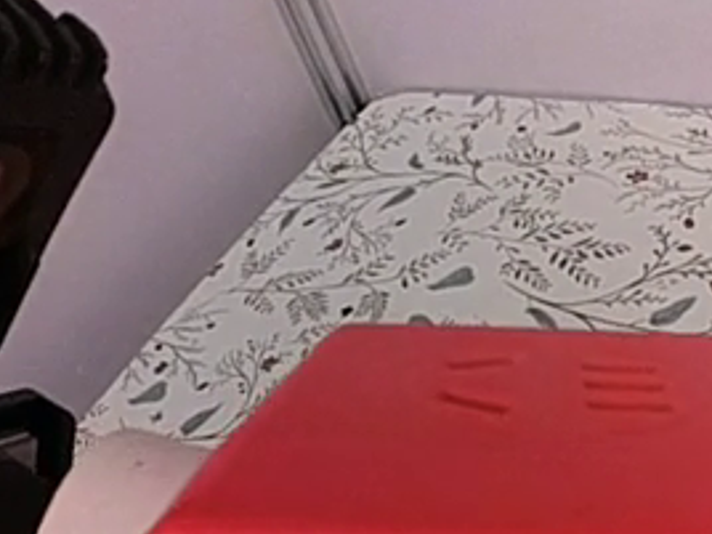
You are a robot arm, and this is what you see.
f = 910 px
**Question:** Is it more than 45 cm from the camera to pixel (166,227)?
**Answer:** yes

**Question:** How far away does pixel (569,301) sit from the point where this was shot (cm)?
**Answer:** Maybe 52.5 cm.

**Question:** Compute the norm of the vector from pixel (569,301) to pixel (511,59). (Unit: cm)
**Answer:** Straight line: 27.0 cm.

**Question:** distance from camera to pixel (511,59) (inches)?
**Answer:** Maybe 28.2 in.

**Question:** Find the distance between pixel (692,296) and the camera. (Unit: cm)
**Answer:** It's 48.9 cm away.

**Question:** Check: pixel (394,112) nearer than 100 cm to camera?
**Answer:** yes

